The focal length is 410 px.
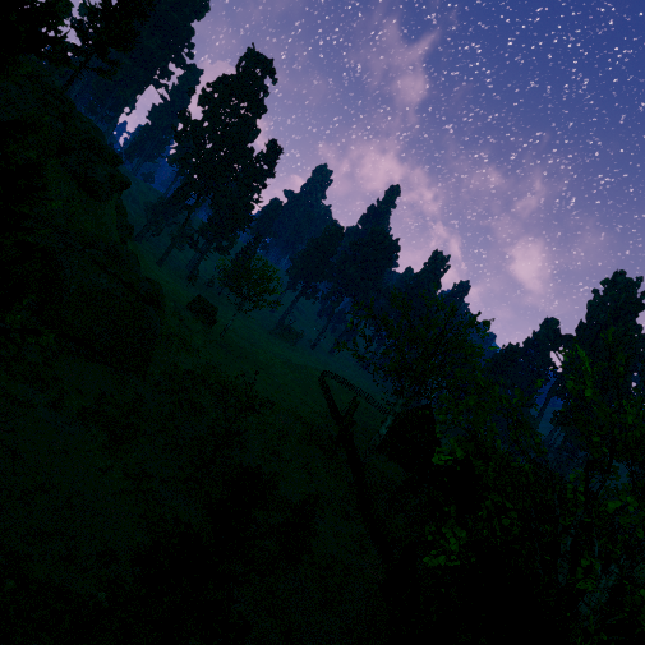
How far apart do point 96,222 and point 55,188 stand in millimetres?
5023

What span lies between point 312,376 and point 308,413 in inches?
821

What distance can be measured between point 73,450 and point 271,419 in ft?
61.7

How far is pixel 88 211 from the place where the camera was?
1368 inches

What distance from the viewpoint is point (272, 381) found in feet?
151

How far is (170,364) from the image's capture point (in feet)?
103

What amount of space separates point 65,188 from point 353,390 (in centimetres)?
5280

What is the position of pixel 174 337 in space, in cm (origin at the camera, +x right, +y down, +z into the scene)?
(-1289, 131, 3670)

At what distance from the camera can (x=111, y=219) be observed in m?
38.9

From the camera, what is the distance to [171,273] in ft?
243

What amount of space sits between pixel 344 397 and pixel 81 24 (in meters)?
55.7

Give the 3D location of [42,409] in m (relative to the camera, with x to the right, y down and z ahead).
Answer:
(-11.33, 3.51, 17.56)

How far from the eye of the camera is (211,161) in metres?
65.2

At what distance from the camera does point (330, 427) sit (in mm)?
42132

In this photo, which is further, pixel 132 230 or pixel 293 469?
pixel 132 230

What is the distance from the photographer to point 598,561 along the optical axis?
1068cm

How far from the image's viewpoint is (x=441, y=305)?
3475cm

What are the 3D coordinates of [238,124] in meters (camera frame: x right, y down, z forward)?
(-14.72, -34.65, 70.91)

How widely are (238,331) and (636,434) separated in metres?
60.9
